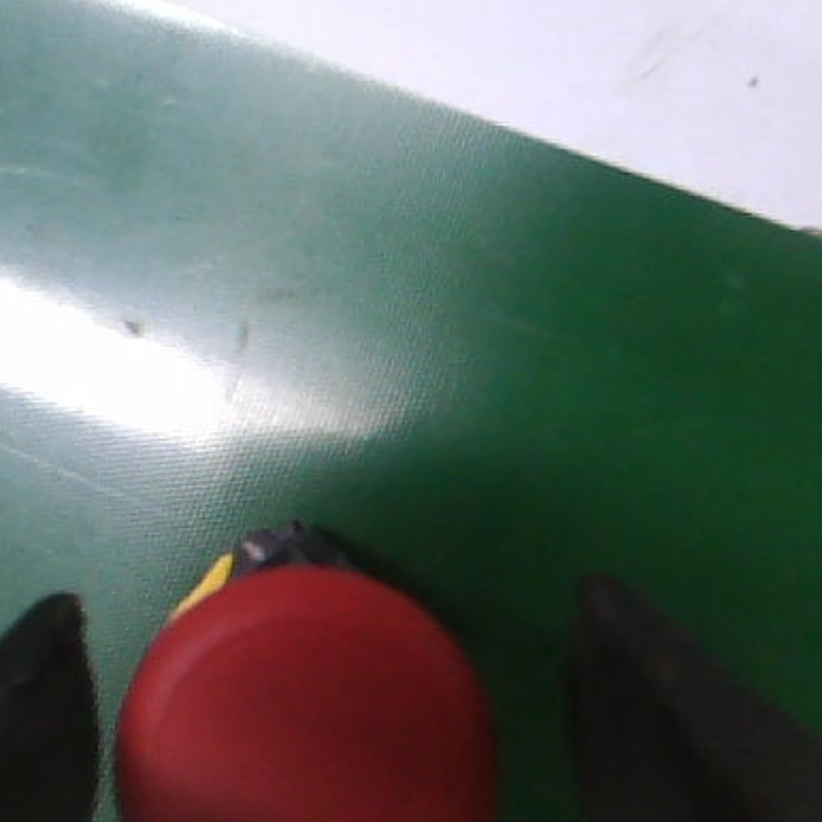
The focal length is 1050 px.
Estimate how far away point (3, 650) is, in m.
0.097
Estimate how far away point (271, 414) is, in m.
0.178
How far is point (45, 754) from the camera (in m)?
0.088
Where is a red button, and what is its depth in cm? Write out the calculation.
Pixel: (309, 746)
Edges: (118, 742), (492, 742)
Apparent size = 492 - 118 = 374 px
Physical size: about 3.7 cm
Depth = focal length * physical size / apparent size = 1050 * 3.7 / 374 = 10.4 cm
